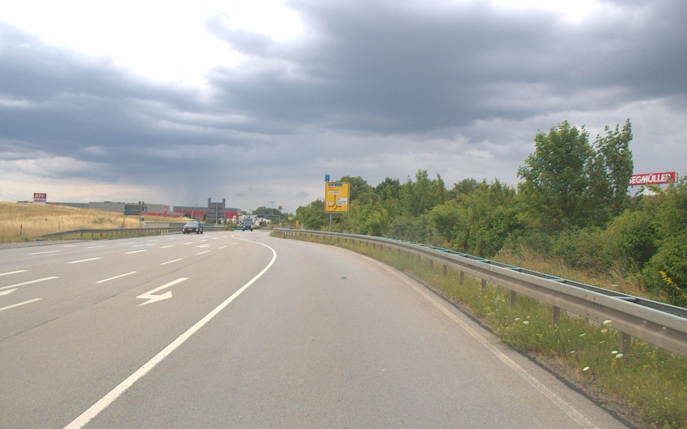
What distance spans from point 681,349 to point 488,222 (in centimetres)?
2090

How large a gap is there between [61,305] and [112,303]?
0.84 metres

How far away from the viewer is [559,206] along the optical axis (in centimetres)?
2235

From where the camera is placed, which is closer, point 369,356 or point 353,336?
point 369,356

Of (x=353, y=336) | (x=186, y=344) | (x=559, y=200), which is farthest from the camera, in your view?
(x=559, y=200)

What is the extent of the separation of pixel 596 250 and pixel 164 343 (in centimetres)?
1354

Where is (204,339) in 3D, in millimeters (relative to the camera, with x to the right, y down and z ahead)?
(-1778, 1521, 7847)

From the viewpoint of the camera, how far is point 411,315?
992 centimetres

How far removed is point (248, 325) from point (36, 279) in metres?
9.24

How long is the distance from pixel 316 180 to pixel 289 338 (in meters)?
51.0

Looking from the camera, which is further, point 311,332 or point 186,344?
point 311,332

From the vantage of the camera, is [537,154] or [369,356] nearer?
[369,356]

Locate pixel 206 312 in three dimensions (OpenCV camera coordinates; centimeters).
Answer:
(-224, 153, 1009)

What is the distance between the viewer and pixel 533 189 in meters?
22.4

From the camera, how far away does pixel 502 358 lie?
6831 millimetres

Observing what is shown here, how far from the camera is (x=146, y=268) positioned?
1916 centimetres

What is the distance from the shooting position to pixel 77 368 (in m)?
6.35

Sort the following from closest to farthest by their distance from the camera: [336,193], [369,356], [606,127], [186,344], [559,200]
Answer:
[369,356] < [186,344] < [606,127] < [559,200] < [336,193]

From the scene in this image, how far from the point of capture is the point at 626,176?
20180 mm

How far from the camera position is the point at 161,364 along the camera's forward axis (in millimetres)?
6533

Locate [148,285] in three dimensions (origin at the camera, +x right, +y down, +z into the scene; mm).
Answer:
(-4513, 1570, 14216)

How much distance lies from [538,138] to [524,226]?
15.9 feet

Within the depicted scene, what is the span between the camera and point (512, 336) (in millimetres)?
7648
